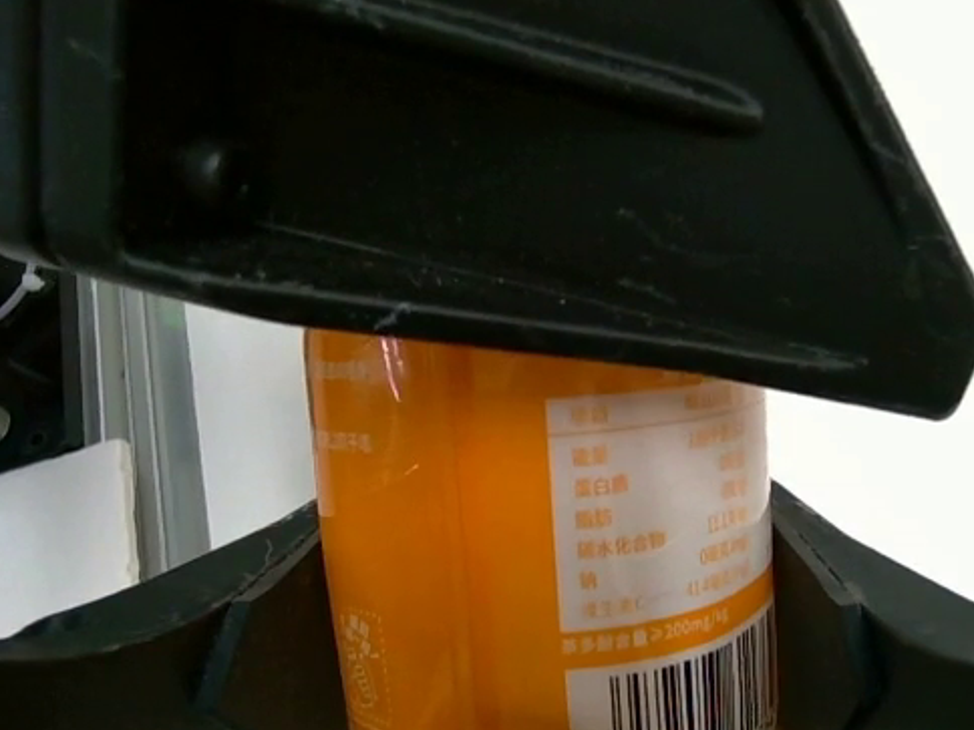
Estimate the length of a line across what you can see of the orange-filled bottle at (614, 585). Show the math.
Actual size ~ 5.5 cm
Edge pixels: (330, 597), (768, 579)
Size in pixels = sqrt((768 - 330)**2 + (597 - 579)**2) = 438 px
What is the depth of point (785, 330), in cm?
8.3
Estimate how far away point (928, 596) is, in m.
0.088
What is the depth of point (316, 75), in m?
0.074
